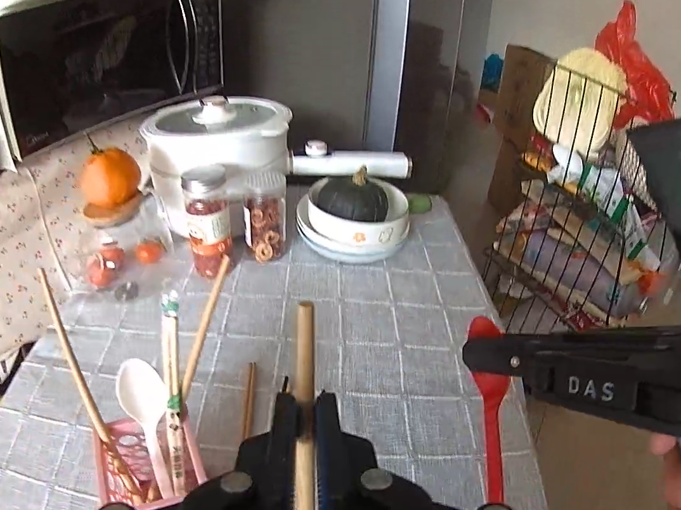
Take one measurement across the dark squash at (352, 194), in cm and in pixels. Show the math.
Real size ≈ 9.9 cm
Endpoints: (316, 194), (387, 194)
Size in the image = 387 - 316 = 71 px
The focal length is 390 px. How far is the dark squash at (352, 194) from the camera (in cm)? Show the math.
Distance = focal length · real size / size in the image = 390 · 9.9 / 71 = 54.4 cm
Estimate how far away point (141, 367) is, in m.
0.24
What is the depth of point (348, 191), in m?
0.51
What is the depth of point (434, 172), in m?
1.12
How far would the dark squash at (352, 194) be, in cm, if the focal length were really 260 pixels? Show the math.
Distance = focal length · real size / size in the image = 260 · 9.9 / 71 = 36.3 cm
